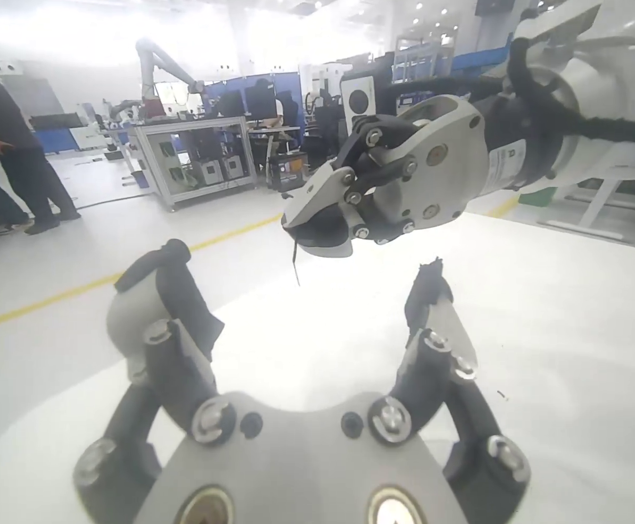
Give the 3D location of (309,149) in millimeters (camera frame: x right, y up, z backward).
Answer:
(-129, 1702, -3502)

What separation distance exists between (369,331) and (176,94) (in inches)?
148.93

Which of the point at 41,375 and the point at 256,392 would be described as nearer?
the point at 256,392

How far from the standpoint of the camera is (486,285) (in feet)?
1.456

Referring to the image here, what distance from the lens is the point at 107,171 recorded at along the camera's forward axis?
4.570 meters

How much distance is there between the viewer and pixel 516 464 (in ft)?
0.209

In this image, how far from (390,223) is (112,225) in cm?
336.8

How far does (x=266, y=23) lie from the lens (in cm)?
491.9

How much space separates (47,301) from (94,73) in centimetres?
591.0

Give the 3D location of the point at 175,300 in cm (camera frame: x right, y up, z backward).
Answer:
(-5.8, -1.6, -9.3)

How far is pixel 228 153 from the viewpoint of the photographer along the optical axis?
2.903 metres

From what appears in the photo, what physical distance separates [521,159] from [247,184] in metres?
3.422

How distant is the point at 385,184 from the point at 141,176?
4.393 m

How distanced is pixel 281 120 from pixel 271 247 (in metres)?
2.142

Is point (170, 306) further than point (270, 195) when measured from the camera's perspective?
No

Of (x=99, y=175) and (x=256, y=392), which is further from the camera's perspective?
(x=99, y=175)

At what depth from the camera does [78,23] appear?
167.60 inches

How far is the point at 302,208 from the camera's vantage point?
0.145 metres

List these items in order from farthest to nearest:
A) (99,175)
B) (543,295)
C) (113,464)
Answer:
(99,175), (543,295), (113,464)

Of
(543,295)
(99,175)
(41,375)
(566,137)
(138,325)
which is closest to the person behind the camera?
(138,325)

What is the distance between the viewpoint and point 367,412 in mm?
63

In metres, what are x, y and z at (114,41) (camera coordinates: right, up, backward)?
(-4.197, 4.561, -4.587)

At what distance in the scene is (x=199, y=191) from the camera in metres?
2.732
